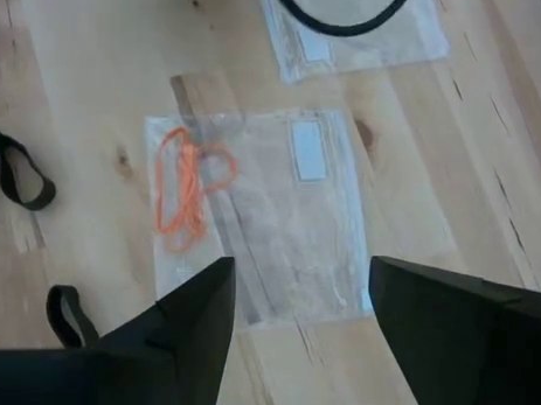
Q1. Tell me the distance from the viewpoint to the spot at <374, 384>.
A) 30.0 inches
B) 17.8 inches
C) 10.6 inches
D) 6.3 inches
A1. C

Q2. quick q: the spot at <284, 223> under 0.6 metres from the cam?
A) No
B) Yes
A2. B

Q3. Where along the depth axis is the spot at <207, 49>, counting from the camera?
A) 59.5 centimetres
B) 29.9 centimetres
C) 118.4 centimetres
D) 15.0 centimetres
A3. B

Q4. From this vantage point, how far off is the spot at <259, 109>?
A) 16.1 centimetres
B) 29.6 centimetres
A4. B

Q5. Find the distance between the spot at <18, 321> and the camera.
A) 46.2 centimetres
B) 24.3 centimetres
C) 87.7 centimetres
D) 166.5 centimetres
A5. B

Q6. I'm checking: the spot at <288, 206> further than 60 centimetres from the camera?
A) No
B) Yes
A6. A

